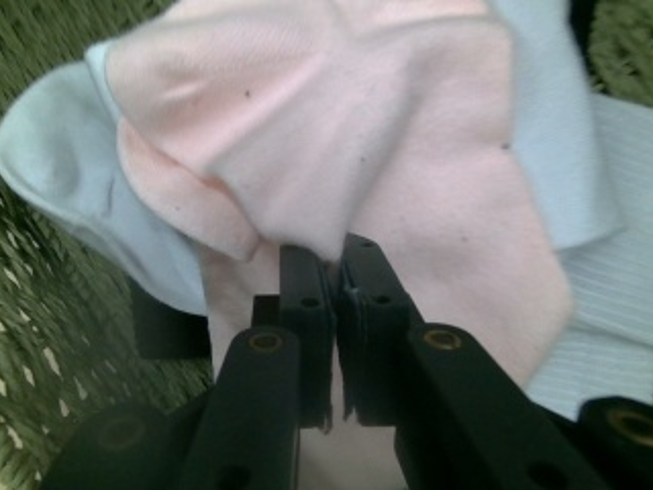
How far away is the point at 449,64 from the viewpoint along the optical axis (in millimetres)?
99

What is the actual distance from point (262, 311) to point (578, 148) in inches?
3.73

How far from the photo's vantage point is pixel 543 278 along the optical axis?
101mm

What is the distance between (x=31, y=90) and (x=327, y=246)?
0.100 m

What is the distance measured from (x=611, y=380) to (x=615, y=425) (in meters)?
0.102

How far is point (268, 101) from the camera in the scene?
9.6 centimetres

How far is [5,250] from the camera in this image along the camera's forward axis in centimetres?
12.6

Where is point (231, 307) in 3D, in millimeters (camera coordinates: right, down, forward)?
(-25, 16, 114)

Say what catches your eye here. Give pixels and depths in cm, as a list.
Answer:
- pale blue sock (47, 162): 12.5 cm
- white ribbed sock (651, 276): 13.9 cm
- pink sock (425, 184): 10.5 cm

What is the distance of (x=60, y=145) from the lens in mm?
128

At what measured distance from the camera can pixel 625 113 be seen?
5.55 inches

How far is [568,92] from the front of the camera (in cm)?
12.3

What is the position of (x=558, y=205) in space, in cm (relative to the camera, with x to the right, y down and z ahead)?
(5.9, -1.0, 11.8)

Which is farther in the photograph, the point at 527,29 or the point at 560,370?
the point at 560,370

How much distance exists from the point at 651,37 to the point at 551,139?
63mm

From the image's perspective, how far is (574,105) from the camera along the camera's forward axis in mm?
123

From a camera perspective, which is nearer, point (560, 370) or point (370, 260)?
point (370, 260)

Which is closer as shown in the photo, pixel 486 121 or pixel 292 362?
pixel 292 362
